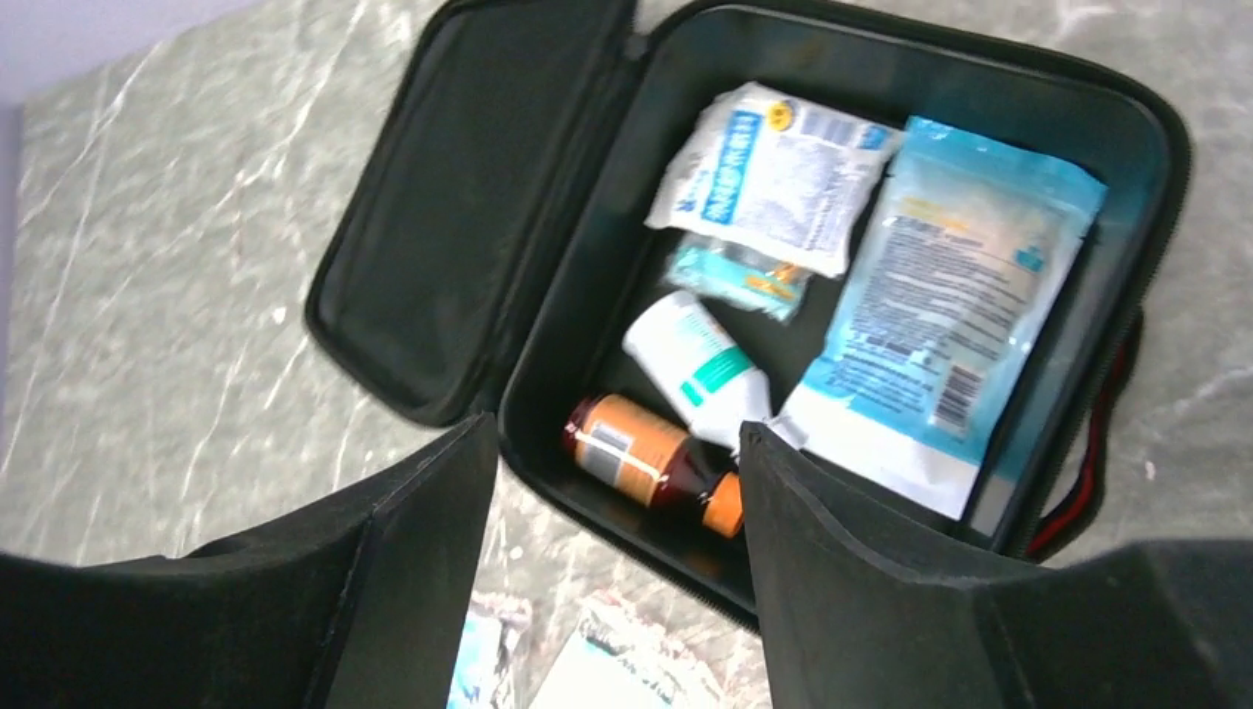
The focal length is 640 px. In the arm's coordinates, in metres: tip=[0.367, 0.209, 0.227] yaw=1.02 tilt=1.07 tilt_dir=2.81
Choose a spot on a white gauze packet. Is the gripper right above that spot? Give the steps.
White gauze packet: at (776, 169)
Spot straight below the gripper: (771, 444)
Gap right in the image ≈ 0.013 m
Gap up in the image ≈ 0.139 m
Image right, in the arm's axes = (cos(yaw), sin(yaw)) = (cos(1.02), sin(1.02)) = (0.523, 0.852)
Image up, in the arm's axes = (-sin(yaw), cos(yaw)) = (-0.852, 0.523)
Move = gap right × image right + gap up × image up = 0.013 × (0.523, 0.852) + 0.139 × (-0.852, 0.523) = (-0.112, 0.084) m
New position = tip + move = (0.367, 0.209) + (-0.112, 0.084) = (0.255, 0.293) m
Distance to move = √((-0.112)² + 0.084²) = 0.140 m
Lined up (within 0.02 m)? 0.140 ≥ 0.02, so no
